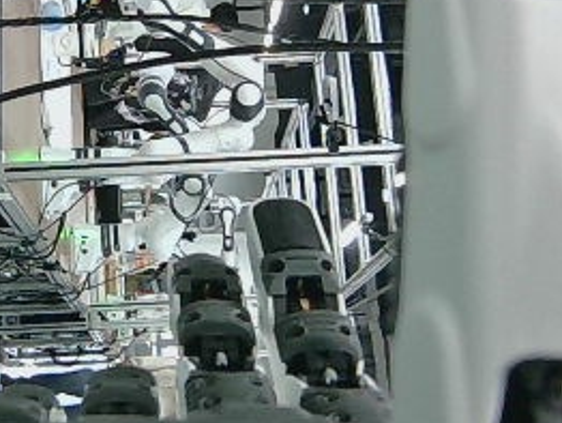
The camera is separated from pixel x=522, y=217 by 7.0 centimeters.
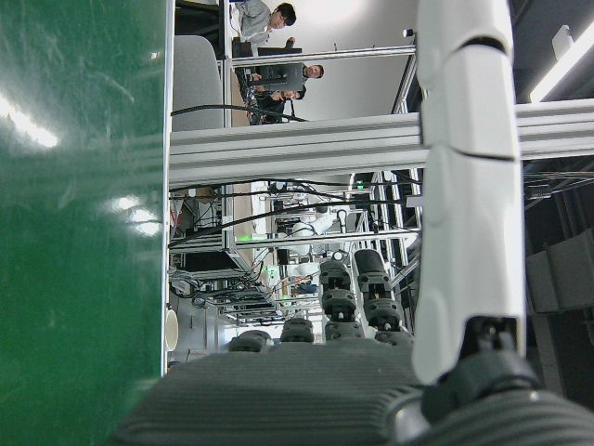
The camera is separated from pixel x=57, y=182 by 19.0 centimeters.
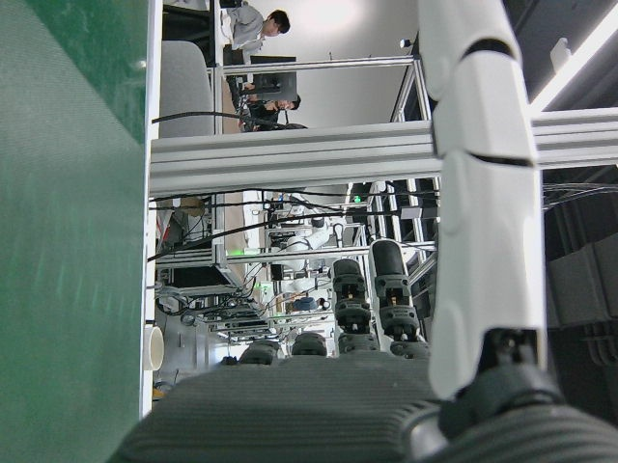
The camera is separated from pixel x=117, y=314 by 29.0 centimeters.
